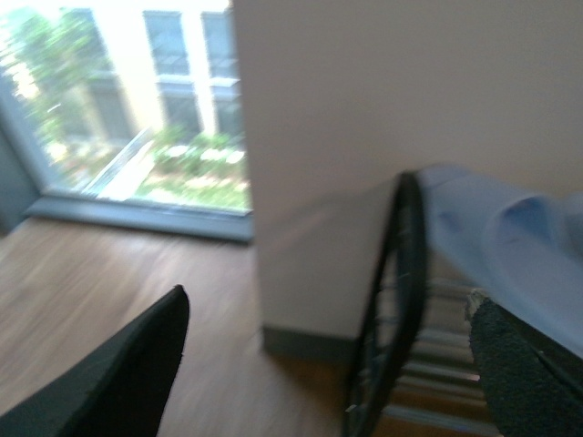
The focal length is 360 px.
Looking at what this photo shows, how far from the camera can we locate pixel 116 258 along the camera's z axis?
100.8 centimetres

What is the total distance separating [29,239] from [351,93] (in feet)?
3.633

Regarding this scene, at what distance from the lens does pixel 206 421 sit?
2.266 feet

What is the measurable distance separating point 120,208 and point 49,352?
475 millimetres

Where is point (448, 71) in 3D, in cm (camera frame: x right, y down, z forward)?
(15.5, -14.9, 35.3)

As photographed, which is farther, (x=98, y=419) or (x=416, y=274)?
(x=416, y=274)

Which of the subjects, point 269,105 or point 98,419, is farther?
point 269,105

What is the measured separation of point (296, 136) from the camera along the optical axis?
42.9 cm

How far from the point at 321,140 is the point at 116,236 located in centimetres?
86.1

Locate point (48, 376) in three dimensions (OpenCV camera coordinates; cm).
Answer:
(-51.5, 32.5, 76.7)

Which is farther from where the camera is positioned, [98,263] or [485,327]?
[98,263]

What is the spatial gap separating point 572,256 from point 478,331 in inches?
12.75

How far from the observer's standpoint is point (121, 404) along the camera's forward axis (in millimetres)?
71

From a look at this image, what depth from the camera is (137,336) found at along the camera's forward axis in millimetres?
78

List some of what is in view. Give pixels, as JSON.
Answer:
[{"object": "slide", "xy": [510, 237]}]

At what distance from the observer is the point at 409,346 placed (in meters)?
0.314

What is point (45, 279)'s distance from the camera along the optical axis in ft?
3.146

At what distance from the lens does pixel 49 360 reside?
79.2 cm
